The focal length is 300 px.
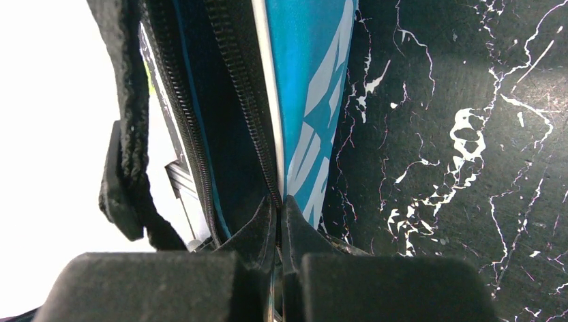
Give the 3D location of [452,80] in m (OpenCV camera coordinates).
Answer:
(0.126, -0.061, 0.220)

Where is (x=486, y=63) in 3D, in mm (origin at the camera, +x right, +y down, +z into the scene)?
(139, -67, 201)

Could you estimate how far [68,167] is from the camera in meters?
0.549

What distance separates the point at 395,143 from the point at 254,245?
8.89 inches

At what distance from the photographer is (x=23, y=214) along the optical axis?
0.515m

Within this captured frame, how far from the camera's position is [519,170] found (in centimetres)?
21.5

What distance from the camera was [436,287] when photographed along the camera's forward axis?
0.031 m

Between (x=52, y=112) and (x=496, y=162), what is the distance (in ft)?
2.101

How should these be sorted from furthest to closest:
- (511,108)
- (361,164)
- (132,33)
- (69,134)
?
(69,134) > (361,164) > (511,108) > (132,33)

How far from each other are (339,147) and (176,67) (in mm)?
252

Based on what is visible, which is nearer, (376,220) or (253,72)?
(253,72)

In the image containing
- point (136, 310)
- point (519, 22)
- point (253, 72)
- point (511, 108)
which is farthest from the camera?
point (511, 108)

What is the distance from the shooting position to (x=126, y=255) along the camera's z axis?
0.112 ft

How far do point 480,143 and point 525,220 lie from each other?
7.0 cm

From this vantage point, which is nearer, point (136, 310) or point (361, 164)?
point (136, 310)

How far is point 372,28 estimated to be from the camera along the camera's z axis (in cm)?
24.3

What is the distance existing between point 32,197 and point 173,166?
26.6cm

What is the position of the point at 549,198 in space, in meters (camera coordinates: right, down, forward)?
(0.192, 0.027, 0.210)

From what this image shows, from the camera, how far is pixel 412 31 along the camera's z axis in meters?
0.224

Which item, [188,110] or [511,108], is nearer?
[188,110]

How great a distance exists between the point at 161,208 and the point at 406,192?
61.4 cm

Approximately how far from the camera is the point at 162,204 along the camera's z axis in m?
0.727

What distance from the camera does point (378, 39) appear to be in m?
0.244
